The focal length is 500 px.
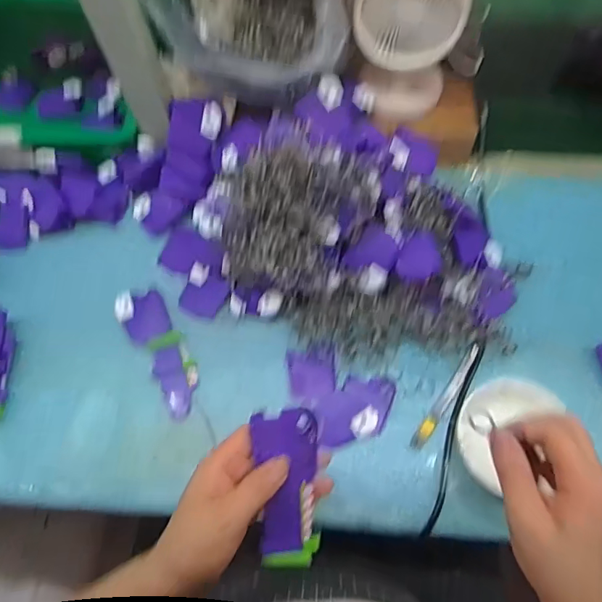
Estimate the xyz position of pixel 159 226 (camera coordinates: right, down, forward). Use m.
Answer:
(-0.171, -0.090, 0.605)

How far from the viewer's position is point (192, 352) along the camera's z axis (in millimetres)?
543

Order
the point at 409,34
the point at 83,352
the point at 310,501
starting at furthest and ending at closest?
the point at 83,352, the point at 409,34, the point at 310,501

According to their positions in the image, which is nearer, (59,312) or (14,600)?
(59,312)

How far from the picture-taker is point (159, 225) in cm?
60.5

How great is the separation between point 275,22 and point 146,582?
1.662 feet

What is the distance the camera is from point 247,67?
50.5cm

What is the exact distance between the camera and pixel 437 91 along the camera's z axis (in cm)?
59.4

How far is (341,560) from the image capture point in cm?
59.8

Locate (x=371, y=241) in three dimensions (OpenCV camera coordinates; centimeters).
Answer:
(7.4, -6.2, 52.3)

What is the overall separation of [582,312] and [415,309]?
0.601 feet

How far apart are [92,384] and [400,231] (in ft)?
1.206

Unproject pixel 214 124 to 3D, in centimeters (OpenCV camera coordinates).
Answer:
(-9.7, -19.8, 56.2)

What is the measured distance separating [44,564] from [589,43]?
49.12 inches

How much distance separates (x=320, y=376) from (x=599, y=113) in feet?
1.695

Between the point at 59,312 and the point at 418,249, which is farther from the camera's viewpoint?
the point at 59,312

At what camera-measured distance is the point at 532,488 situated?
0.320 metres

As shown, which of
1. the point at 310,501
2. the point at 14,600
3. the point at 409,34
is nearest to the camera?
the point at 310,501

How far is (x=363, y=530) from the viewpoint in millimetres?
468

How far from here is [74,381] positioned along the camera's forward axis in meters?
0.546

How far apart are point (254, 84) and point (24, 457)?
0.453 metres

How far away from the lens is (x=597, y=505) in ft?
0.996
